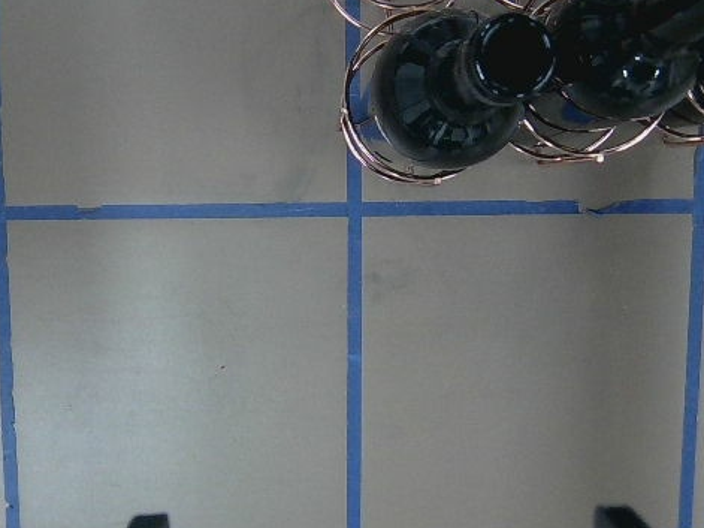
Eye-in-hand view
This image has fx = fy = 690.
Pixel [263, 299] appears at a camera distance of 0.479 m.
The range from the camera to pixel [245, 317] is 0.480 m.
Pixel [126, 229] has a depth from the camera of 0.472 m.
